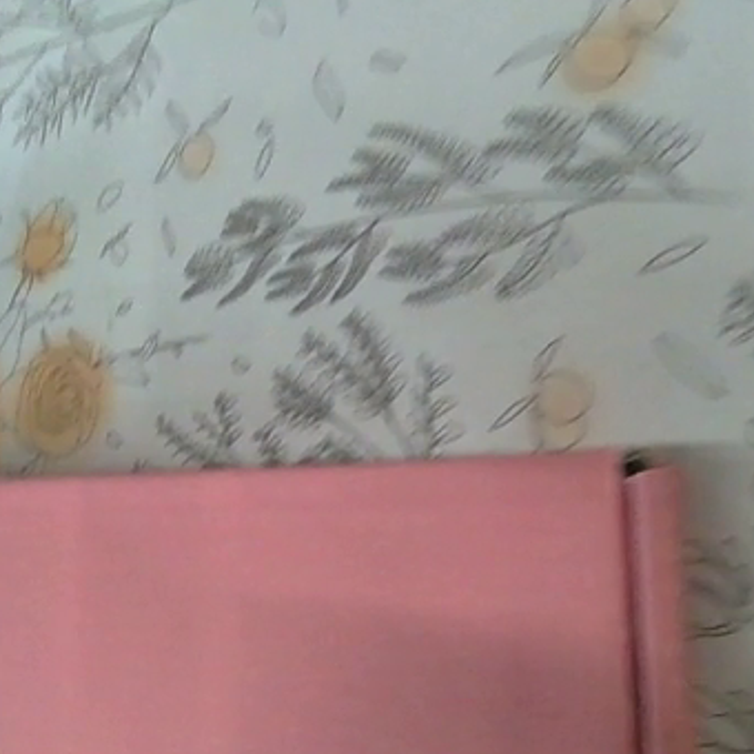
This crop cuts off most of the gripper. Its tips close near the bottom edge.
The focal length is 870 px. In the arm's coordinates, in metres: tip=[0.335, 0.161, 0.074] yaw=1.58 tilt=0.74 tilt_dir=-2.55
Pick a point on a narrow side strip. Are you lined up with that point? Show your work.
Narrow side strip: pixel (655, 688)
Going straight down, the gripper lands at: (530, 676)
Offset right in the image ≈ 0.017 m
Offset up in the image ≈ -0.001 m
Image right, in the arm's axes = (cos(yaw), sin(yaw)) = (cos(1.58), sin(1.58)) = (-0.009, 1.000)
Image up, in the arm's axes = (-sin(yaw), cos(yaw)) = (-1.000, -0.009)
Move = offset right * image right + offset up * image up = 0.017 * (-0.009, 1.000) + (-0.001) * (-1.000, -0.009) = (0.001, 0.017) m
Goal = tip + move = (0.335, 0.161) + (0.001, 0.017) = (0.336, 0.178) m
Length of the move = sqrt(0.001^2 + 0.017^2) = 0.017 m
Lined up (within 0.02 m)? 0.017 < 0.02, so yes
